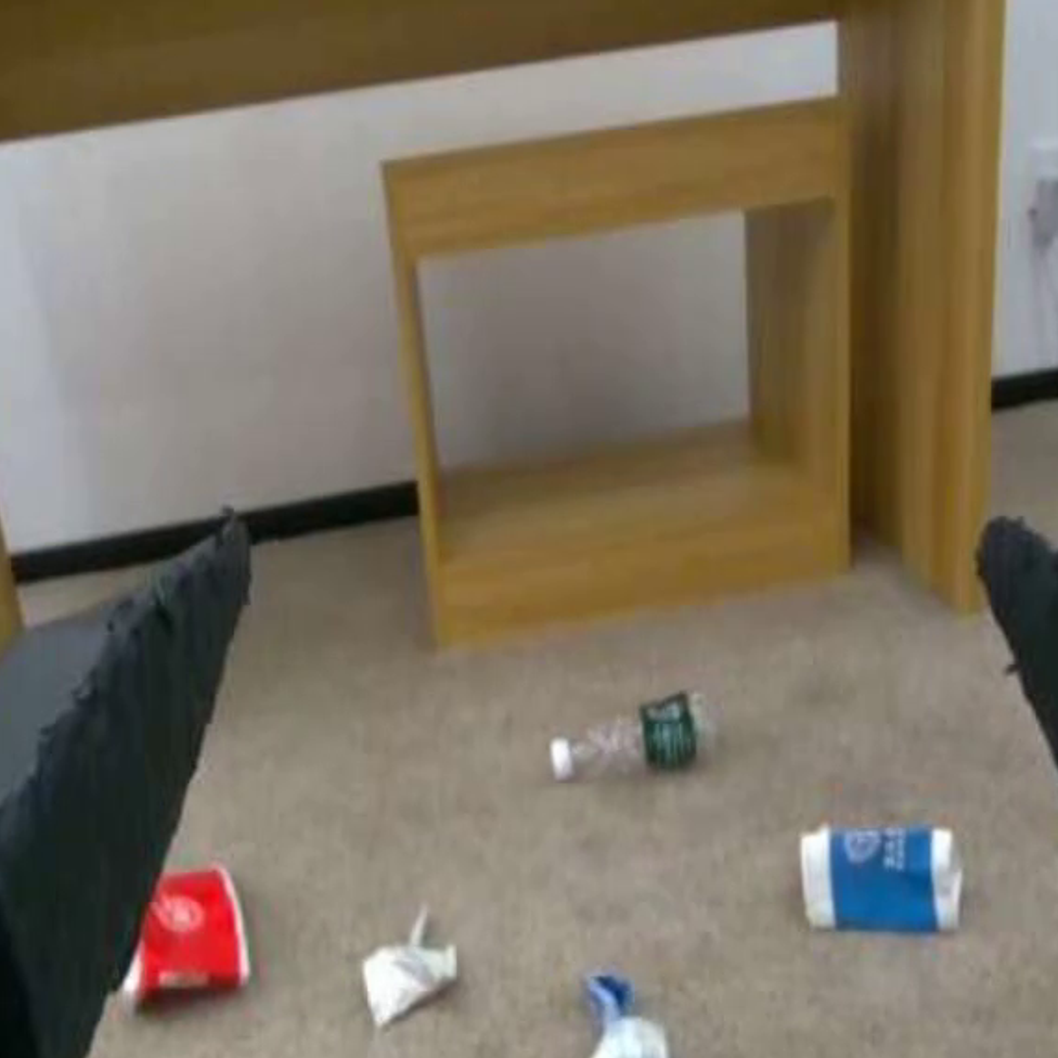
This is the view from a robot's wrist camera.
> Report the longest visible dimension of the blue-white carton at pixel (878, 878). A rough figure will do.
12 cm
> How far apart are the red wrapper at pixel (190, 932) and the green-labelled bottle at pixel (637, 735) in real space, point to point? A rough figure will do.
44 cm
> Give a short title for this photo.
Litter on a carpeted floor
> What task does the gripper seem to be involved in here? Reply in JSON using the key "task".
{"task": "picking up trash from the floor"}
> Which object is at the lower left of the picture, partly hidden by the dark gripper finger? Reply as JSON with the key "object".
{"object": "red paper cup"}
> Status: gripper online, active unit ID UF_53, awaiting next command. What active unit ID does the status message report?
UF_53
